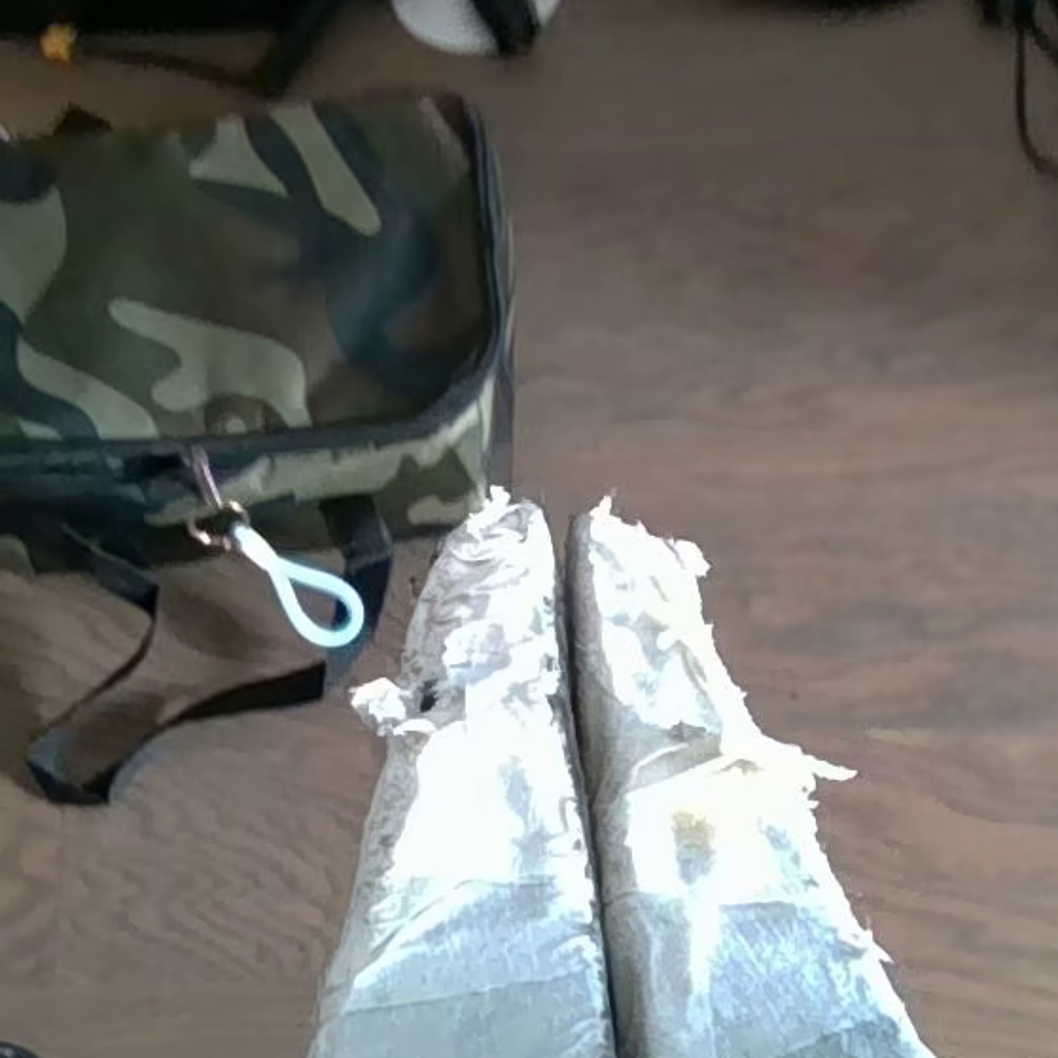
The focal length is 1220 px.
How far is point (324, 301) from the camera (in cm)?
58.8
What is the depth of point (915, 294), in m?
0.743
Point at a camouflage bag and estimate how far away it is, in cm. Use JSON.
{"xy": [180, 298], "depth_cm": 59.1}
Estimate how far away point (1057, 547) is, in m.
0.688
